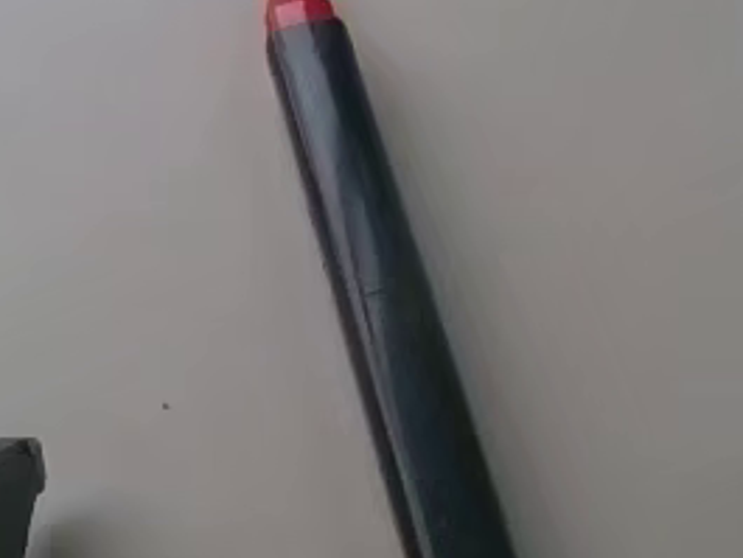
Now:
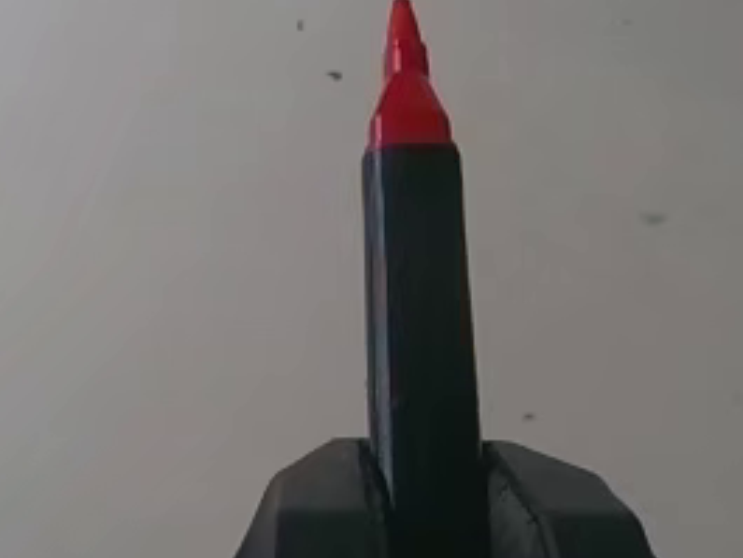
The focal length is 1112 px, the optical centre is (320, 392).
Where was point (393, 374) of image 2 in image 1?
moved
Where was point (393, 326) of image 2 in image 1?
moved
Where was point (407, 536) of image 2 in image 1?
moved
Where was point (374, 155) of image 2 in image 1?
moved
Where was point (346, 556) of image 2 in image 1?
on the gripper
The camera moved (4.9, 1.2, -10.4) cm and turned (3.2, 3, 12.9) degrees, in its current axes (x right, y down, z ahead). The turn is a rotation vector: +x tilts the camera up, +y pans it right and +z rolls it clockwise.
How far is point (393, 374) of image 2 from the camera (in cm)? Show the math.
Match in image 1: it moved, so can't triangulate
Depth by eye ≈ 9.1 cm
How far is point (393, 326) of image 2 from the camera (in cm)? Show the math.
Match in image 1: it moved, so can't triangulate
Depth by eye ≈ 9.3 cm
